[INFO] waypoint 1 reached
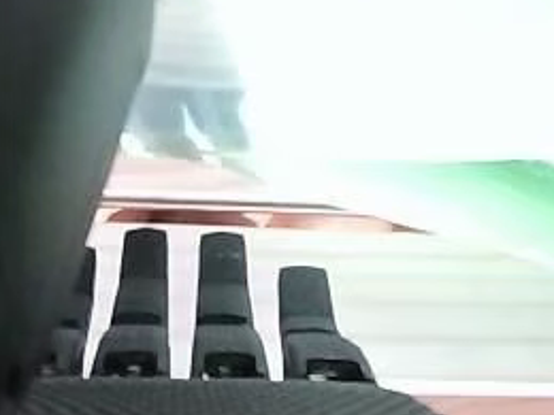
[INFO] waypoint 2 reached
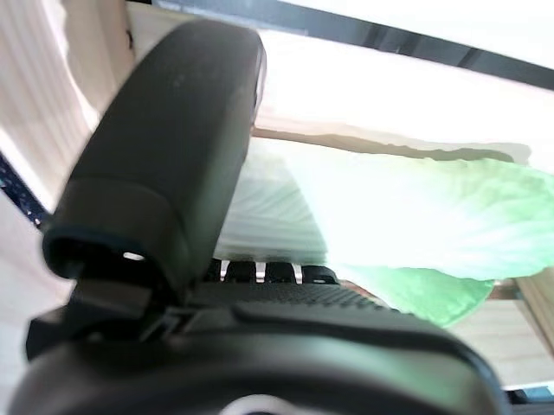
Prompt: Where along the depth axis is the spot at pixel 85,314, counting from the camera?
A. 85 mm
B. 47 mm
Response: B. 47 mm

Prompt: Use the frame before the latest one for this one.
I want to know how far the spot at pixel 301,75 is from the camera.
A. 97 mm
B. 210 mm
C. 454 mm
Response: B. 210 mm

